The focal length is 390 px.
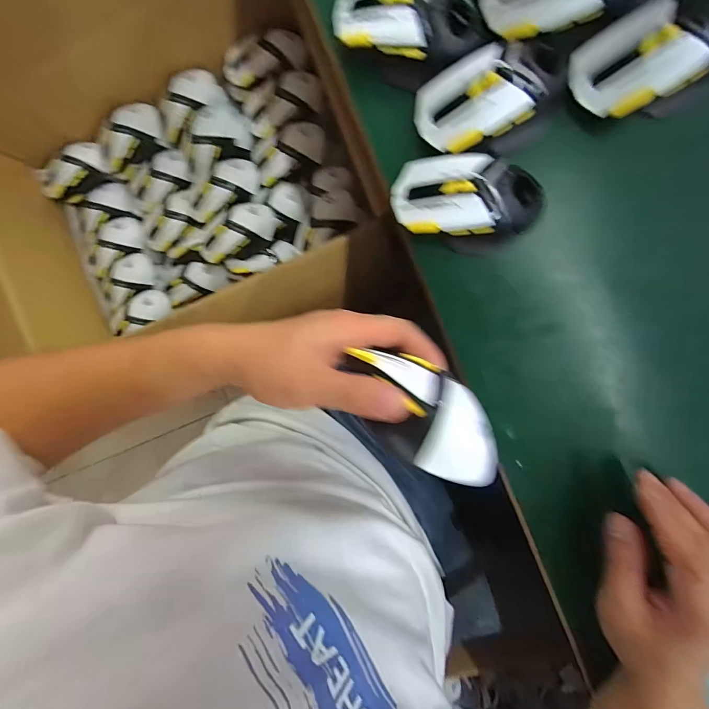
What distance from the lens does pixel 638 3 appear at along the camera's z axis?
11.14 inches

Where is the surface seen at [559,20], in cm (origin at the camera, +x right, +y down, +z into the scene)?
(15.1, -24.5, 28.8)

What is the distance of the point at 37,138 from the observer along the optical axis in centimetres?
59.3

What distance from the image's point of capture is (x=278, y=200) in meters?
0.583

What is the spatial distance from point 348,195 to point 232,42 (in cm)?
27.8

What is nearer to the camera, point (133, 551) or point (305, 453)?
point (133, 551)

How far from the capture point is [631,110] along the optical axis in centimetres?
29.1

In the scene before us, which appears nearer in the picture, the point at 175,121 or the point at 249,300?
the point at 249,300

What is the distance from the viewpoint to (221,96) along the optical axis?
589 mm

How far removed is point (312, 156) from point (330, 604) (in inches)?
22.21

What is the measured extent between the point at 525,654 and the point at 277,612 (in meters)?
0.777

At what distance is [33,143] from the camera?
1.952ft

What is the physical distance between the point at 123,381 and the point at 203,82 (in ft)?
1.700

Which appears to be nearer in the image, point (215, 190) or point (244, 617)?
point (244, 617)

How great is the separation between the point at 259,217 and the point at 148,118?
0.247m

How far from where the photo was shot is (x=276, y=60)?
1.837 ft

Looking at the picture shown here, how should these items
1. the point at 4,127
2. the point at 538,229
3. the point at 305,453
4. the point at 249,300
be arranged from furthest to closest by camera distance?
the point at 538,229
the point at 4,127
the point at 249,300
the point at 305,453

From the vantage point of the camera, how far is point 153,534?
0.209m

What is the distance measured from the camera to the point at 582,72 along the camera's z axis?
11.88 inches

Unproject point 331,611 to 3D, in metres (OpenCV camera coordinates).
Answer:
(-0.015, 0.167, 0.255)

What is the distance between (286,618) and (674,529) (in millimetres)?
262

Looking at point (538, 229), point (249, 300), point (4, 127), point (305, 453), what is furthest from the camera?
point (538, 229)

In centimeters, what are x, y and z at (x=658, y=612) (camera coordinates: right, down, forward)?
(21.3, 18.1, 27.5)
